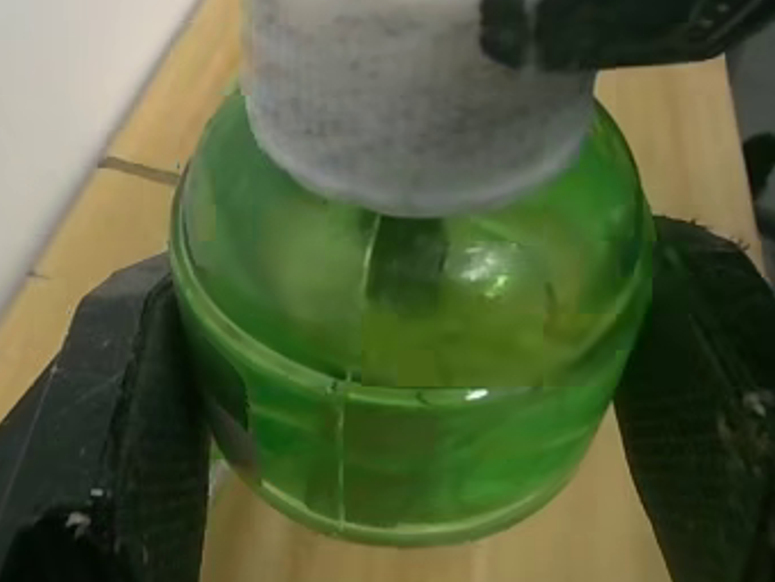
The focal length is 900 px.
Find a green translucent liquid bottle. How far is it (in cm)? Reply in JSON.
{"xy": [407, 376], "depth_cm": 6.8}
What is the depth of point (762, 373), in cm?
6.5
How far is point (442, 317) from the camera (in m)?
0.067
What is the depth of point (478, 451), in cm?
7.3
